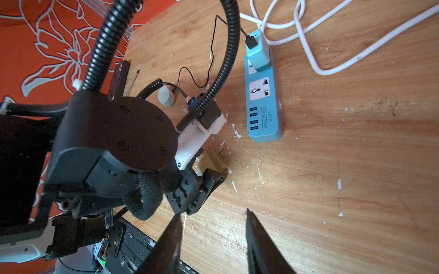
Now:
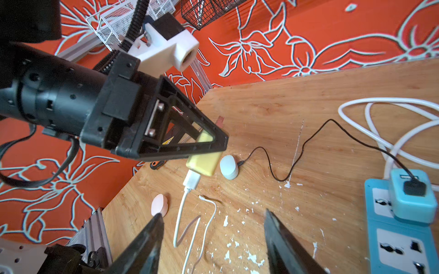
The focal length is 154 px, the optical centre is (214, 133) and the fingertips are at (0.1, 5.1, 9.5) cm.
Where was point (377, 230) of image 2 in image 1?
[249, 84]
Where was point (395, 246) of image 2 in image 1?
[257, 87]
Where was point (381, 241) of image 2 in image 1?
[251, 89]
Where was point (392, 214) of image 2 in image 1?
[256, 70]
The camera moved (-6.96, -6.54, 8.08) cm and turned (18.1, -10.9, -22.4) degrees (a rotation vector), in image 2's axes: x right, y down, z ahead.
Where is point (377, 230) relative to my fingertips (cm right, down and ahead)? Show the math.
Match in image 1: (249, 84)
Lens distortion: small
Corrected for the turn = (249, 84) rotated by (-18.1, 10.9, 22.4) degrees = (287, 155)
Disparity in x = 287 - 377 = -90 px
Pixels from centre = 287 - 214 = 73 px
Depth = (focal length × move right - pixels from centre × move ahead) / disparity = (154 × (-6.96) - 73 × 8.08) / (-90) = (-1071.84 - 589.84) / (-90) = -1661.68 / (-90) = 18.5 cm
Right of the camera ≈ 19.7 cm
Down from the camera ≈ 10.9 cm
From the fingertips = (right, down, depth) - fingertips = (19.7, 10.9, 18.5) - (0.1, 5.1, 9.5) = (19.6, 5.8, 9.0) cm
Between the fingers? no
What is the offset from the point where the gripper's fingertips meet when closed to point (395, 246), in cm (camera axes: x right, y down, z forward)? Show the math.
Match in image 1: (257, 87)
Lens distortion: small
Corrected for the turn = (257, 87) rotated by (-18.1, 10.9, 22.4) degrees = (295, 161)
Disparity in x = 295 - 395 = -100 px
Pixels from centre = 295 - 214 = 81 px
Depth = (focal length × move right - pixels from centre × move ahead) / disparity = (154 × (-6.96) - 81 × 8.08) / (-100) = (-1071.84 - 654.48) / (-100) = -1726.32 / (-100) = 17.3 cm
Right of the camera ≈ 20.4 cm
Down from the camera ≈ 11.9 cm
From the fingertips = (right, down, depth) - fingertips = (20.4, 11.9, 17.3) - (0.1, 5.1, 9.5) = (20.3, 6.8, 7.8) cm
Between the fingers? no
